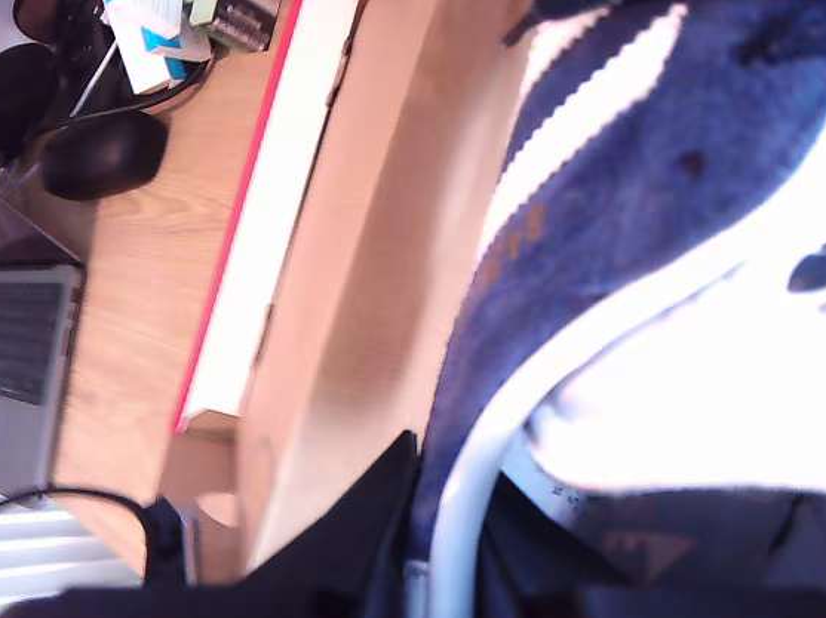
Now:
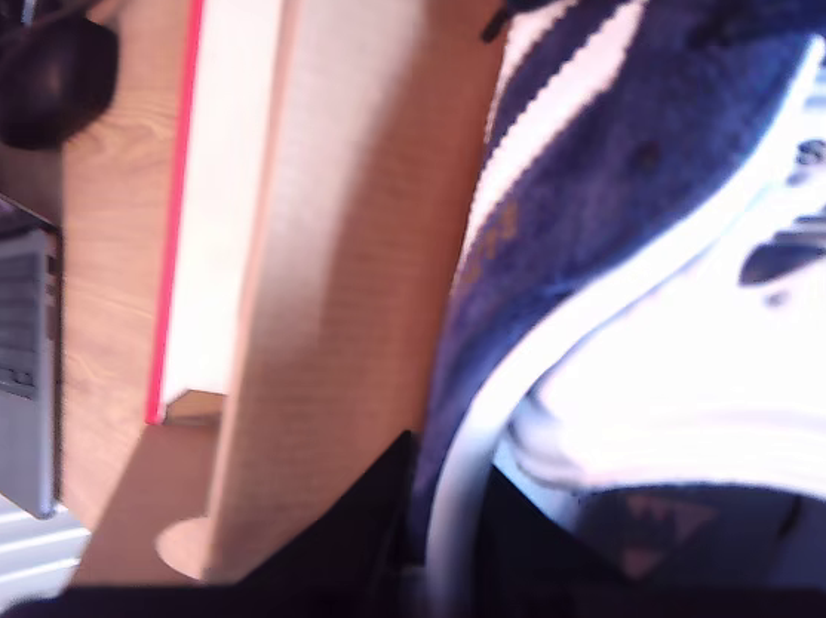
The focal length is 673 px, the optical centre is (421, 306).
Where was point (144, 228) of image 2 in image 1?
[171, 277]
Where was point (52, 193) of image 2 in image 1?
[82, 237]
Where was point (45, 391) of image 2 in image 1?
[51, 399]
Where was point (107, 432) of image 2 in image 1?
[109, 435]
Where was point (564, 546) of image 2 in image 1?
on the gripper
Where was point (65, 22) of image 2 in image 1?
[127, 114]
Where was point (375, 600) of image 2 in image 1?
on the gripper
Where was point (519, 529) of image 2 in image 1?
on the gripper
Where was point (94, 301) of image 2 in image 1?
[111, 329]
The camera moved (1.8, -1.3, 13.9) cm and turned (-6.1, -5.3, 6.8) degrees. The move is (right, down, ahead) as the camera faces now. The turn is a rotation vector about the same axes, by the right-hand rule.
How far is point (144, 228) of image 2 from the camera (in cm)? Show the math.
In image 1: (171, 277)
Lens distortion: small
Corrected for the turn = (171, 277) rotated by (6.1, 5.3, -6.8) degrees = (232, 232)
Disparity in x = 232 − 144 = 88 px
Pixels from centre = 232 − 421 = -189 px
Depth = (focal length × move right − pixels from centre × move ahead) ÷ disparity = (673 × 1.8 − (-189) × 13.9) ÷ 88 = (1211.4 − (-2627.1)) ÷ 88 = 3838.5 ÷ 88 = 43.6 cm
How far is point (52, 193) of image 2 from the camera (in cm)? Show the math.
In image 1: (82, 237)
Lens distortion: small
Corrected for the turn = (82, 237) rotated by (6.1, 5.3, -6.8) degrees = (143, 204)
Disparity in x = 143 − 52 = 91 px
Pixels from centre = 143 − 421 = -278 px
Depth = (focal length × move right − pixels from centre × move ahead) ÷ disparity = (673 × 1.8 − (-278) × 13.9) ÷ 91 = (1211.4 − (-3864.2)) ÷ 91 = 5075.6 ÷ 91 = 55.8 cm
